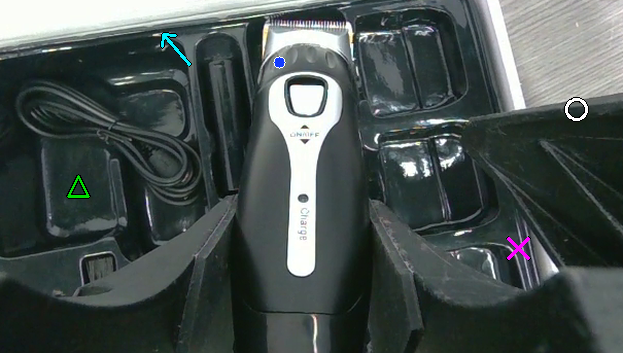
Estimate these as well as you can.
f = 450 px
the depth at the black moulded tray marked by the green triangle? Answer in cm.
Approximately 23cm.
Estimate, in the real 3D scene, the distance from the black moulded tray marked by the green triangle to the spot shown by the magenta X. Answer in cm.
Approximately 22cm.
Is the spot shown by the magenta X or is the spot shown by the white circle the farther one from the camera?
The spot shown by the magenta X.
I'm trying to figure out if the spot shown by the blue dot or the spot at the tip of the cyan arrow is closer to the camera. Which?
The spot shown by the blue dot.
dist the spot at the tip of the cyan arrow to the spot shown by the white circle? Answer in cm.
Approximately 18cm.
